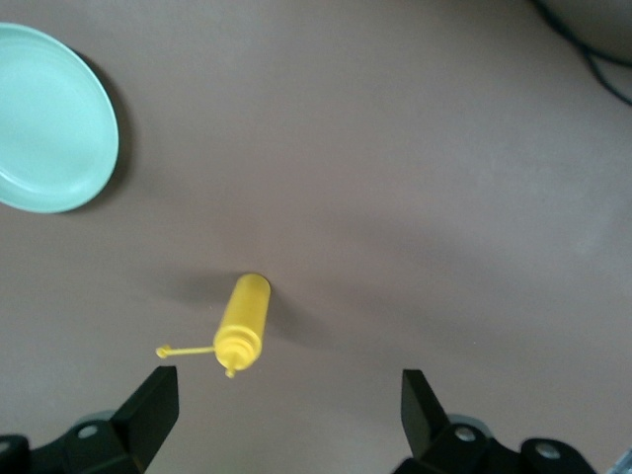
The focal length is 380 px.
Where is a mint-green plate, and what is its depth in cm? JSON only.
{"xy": [57, 120], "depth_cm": 44.0}
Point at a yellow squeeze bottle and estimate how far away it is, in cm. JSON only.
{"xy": [238, 341], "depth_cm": 37.3}
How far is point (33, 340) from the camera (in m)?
0.534
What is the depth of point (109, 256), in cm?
49.9
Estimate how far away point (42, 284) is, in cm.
50.9
